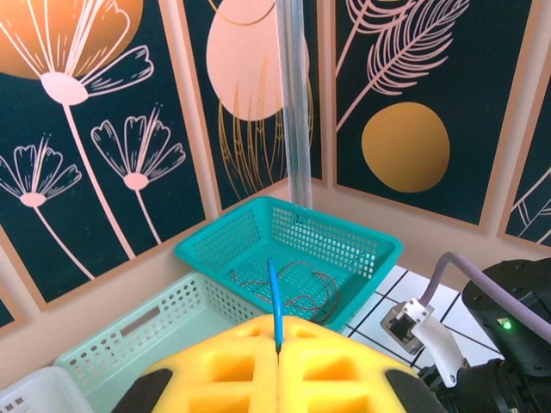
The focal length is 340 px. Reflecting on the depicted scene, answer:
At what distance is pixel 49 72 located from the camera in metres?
0.445

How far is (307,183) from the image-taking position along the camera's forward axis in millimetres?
860

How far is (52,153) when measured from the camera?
475 millimetres

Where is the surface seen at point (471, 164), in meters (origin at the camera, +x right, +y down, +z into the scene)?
(0.336, -0.074, 0.574)

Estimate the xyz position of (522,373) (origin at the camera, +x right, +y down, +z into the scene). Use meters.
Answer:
(0.183, 0.122, 0.249)

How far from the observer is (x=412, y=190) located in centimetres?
67.4

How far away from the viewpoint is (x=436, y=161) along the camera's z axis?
615 millimetres

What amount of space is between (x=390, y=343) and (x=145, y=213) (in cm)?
46.6

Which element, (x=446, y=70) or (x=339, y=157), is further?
(x=339, y=157)

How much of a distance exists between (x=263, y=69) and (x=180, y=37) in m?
0.195

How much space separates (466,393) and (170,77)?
0.572 m

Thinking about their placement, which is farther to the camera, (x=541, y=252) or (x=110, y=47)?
(x=541, y=252)

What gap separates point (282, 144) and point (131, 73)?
38.0 cm

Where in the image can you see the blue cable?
(276, 298)

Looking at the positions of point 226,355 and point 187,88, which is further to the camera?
point 187,88

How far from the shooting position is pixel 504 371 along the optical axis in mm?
264

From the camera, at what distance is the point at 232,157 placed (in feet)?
2.327

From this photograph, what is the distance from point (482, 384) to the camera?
0.881ft
